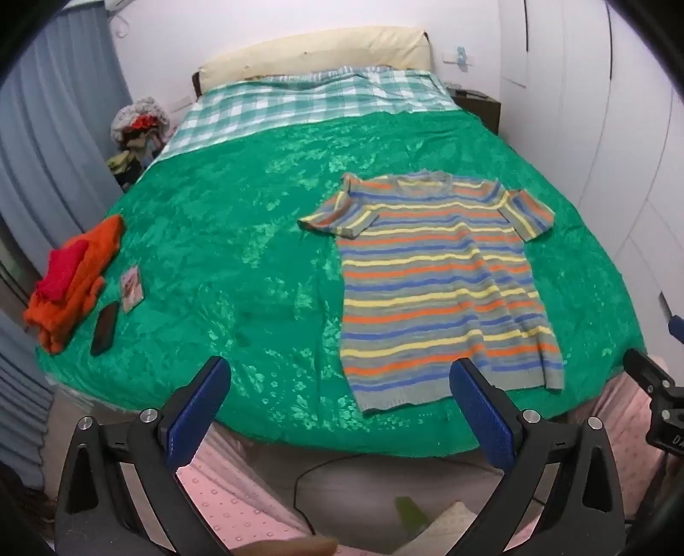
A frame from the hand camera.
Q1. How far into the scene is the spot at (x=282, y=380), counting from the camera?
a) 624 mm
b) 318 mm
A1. b

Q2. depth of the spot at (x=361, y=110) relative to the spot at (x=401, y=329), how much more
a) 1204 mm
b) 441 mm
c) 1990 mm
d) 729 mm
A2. d

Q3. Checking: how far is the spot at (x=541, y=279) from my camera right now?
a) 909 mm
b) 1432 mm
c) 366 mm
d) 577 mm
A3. c

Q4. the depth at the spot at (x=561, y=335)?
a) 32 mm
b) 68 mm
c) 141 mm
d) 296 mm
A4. d

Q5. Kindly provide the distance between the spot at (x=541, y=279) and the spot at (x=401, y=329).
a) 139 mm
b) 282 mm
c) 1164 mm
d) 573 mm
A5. b

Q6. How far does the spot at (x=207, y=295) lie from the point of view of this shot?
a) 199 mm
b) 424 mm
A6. b

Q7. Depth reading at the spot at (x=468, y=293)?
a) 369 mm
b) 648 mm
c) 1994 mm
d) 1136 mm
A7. a

